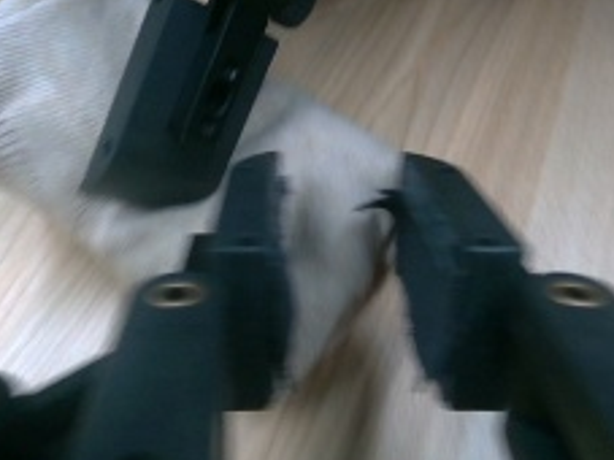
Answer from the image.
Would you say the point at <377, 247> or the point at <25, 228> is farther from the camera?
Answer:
the point at <25, 228>
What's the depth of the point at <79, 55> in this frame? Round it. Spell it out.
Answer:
ten centimetres
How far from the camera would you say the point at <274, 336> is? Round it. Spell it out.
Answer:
eight centimetres
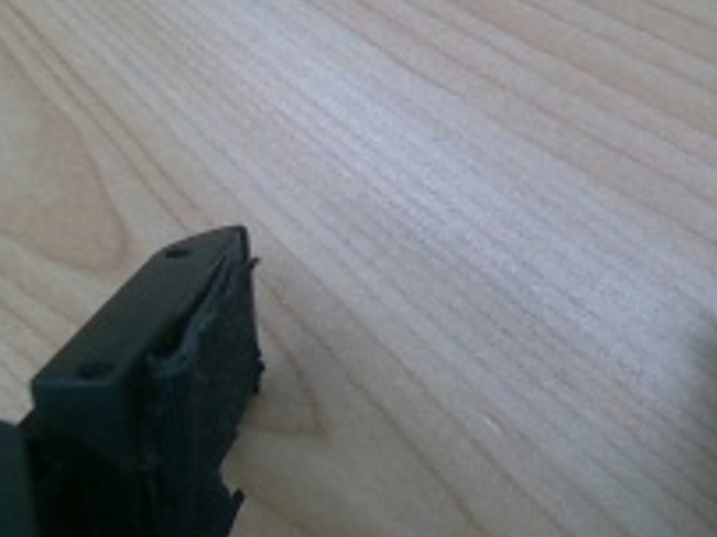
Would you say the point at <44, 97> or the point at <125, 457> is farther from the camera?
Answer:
the point at <44, 97>
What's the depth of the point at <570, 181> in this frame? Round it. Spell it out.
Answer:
twelve centimetres
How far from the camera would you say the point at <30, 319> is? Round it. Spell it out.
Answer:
eleven centimetres
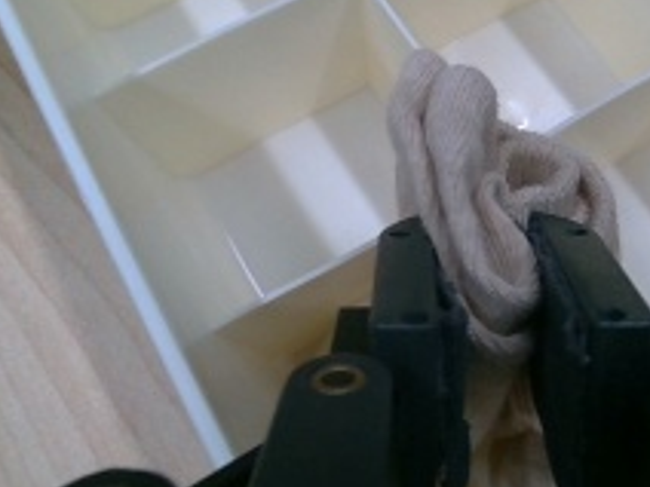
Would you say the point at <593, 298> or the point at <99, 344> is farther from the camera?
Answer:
the point at <99, 344>
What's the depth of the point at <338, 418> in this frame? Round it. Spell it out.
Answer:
six centimetres
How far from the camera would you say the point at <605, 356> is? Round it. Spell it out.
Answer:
seven centimetres
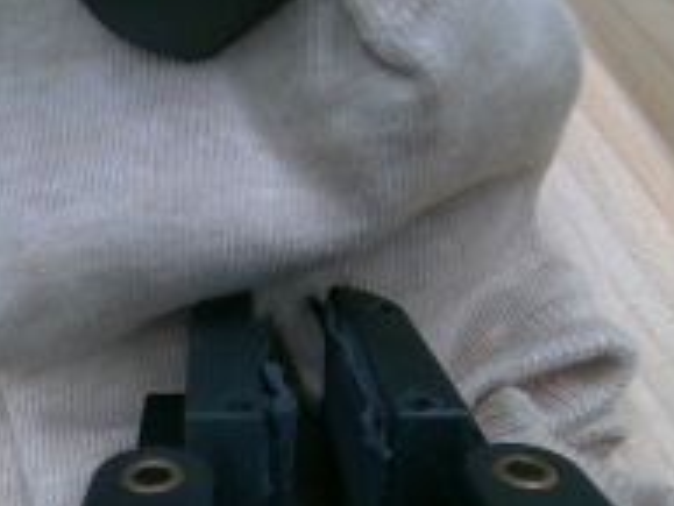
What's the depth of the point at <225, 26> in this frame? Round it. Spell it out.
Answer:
seven centimetres
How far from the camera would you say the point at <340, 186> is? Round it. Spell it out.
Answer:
seven centimetres
